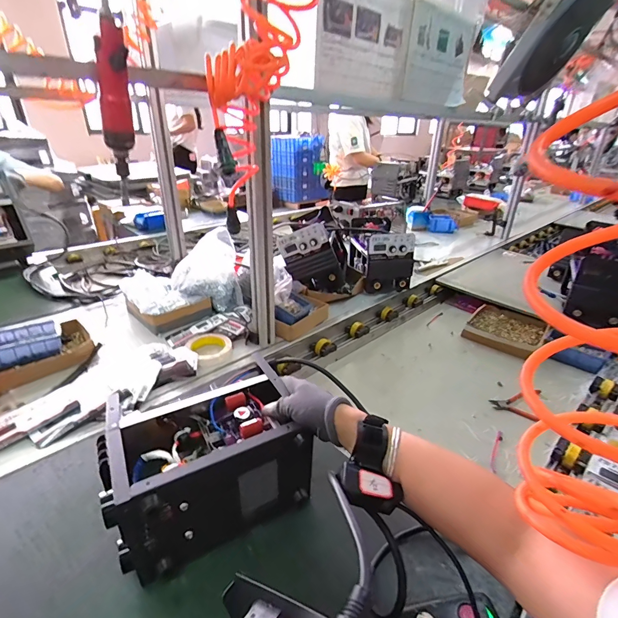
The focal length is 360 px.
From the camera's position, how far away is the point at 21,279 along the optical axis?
3.704 ft

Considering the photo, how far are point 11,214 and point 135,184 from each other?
3.777ft

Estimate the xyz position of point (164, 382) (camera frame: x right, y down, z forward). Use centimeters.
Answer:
(-29.7, 15.0, 73.9)

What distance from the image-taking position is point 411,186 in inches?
104.30

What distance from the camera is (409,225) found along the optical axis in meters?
2.030

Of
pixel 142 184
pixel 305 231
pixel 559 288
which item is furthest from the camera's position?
pixel 142 184

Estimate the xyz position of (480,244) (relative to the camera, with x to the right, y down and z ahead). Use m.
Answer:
(0.940, -0.355, 1.973)

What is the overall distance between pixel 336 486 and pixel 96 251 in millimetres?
1627

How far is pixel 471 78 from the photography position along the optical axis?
142.1 cm

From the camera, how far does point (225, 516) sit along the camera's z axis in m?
0.445

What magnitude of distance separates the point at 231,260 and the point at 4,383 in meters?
0.549

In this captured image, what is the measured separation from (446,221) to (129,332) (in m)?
1.735

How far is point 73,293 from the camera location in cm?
112.8

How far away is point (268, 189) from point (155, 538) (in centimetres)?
59.3

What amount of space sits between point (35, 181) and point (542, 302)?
183.1cm

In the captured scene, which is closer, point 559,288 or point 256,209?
point 256,209

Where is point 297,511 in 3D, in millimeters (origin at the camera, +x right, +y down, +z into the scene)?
(-16, 287, 510)

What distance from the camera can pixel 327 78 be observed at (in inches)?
28.41

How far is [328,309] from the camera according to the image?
1.032 meters

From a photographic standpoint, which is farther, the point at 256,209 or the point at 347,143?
the point at 347,143

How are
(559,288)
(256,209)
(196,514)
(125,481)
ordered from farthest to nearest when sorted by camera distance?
(559,288)
(256,209)
(196,514)
(125,481)

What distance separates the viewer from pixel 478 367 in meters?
1.036

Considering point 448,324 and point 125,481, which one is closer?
point 125,481
